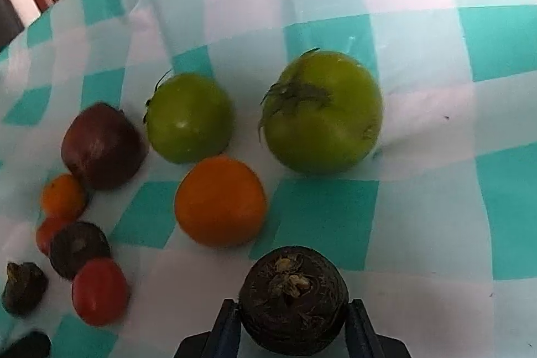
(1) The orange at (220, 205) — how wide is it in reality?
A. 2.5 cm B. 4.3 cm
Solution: B
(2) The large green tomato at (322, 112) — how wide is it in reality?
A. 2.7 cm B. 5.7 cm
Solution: B
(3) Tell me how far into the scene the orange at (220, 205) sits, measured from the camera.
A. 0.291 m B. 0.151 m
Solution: B
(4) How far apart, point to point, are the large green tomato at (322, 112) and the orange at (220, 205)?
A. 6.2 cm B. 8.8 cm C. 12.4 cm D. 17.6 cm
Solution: A
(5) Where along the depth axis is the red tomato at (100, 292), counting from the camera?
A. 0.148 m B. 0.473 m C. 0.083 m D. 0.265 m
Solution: A
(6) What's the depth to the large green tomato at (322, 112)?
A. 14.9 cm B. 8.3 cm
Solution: A
